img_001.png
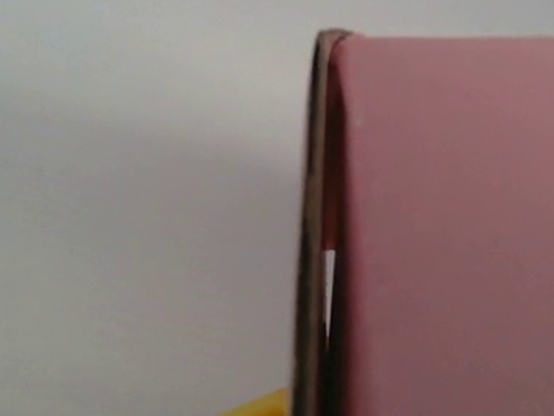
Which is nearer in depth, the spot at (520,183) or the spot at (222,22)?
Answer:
the spot at (520,183)
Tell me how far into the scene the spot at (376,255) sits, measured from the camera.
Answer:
about 6.1 cm
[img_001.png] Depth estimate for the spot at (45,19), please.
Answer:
about 29.9 cm
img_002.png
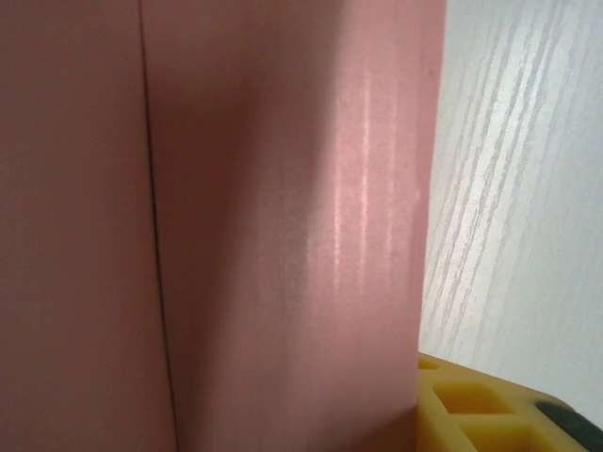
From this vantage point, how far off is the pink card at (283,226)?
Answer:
about 5.4 cm
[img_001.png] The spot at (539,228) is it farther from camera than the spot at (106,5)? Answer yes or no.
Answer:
no
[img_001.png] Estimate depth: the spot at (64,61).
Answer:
about 28.9 cm
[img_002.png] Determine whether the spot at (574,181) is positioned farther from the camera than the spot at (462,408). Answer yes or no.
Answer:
yes
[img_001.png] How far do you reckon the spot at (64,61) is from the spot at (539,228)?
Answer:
about 26.9 cm
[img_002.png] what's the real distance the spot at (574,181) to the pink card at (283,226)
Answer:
about 15.1 cm
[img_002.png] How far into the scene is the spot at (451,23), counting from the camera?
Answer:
about 14.0 cm
